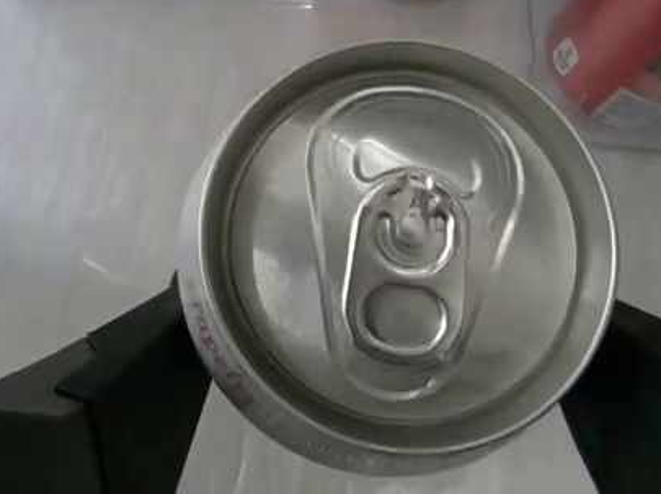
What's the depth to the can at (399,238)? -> Looks like 7.4 centimetres.
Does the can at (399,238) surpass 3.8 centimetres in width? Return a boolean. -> true
